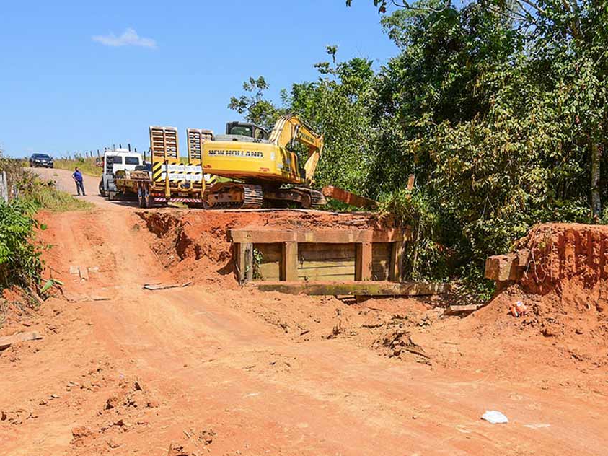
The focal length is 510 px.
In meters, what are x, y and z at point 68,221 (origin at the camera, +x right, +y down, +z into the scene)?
(-6.46, -0.19, 14.14)

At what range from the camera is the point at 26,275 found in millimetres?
8808

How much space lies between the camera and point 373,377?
537cm

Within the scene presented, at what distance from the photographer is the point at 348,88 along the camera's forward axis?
22596mm

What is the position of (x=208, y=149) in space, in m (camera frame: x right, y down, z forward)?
(-2.51, -2.05, 13.39)

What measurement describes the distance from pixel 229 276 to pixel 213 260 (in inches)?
33.0

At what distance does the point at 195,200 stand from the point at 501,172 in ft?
43.7

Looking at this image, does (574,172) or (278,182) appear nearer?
(574,172)

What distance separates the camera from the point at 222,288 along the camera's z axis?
398 inches

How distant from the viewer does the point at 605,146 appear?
9.99 meters

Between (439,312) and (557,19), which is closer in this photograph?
(439,312)

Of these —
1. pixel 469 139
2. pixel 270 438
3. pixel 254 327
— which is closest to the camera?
pixel 270 438

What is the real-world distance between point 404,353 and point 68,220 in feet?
37.2

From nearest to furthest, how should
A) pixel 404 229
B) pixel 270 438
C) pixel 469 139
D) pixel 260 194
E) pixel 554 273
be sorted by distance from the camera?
pixel 270 438 < pixel 554 273 < pixel 469 139 < pixel 404 229 < pixel 260 194

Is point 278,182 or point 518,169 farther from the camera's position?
point 278,182

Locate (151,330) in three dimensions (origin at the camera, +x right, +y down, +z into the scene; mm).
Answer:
(-2364, 1579, 7928)

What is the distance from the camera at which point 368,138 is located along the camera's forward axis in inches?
762

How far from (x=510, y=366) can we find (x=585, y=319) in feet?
3.78

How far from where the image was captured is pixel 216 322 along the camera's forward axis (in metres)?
8.31

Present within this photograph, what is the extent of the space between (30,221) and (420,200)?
7.71m

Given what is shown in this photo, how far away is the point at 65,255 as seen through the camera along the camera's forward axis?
39.2ft

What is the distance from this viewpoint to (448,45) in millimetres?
13442

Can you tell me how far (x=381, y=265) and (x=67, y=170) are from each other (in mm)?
42765
